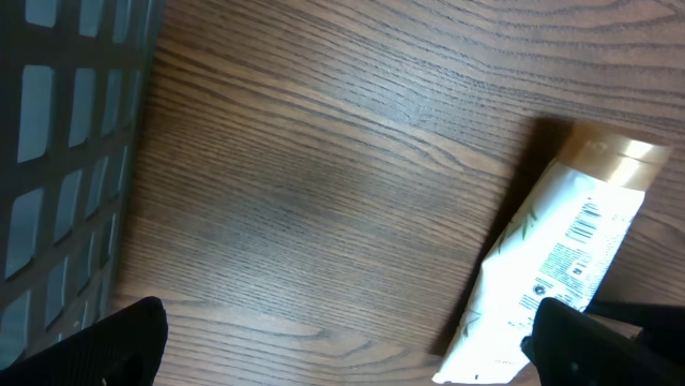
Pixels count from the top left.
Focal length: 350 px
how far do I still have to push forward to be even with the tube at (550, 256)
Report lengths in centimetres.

11.8cm

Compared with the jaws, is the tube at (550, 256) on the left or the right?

right

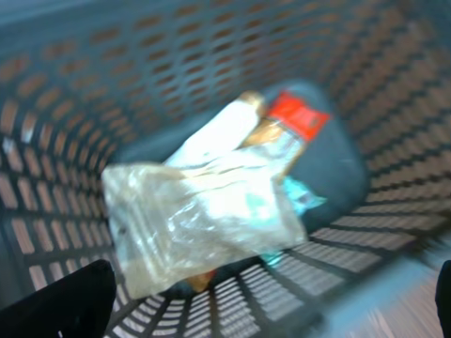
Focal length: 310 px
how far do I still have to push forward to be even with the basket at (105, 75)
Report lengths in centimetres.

23.3cm

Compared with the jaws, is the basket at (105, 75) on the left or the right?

left

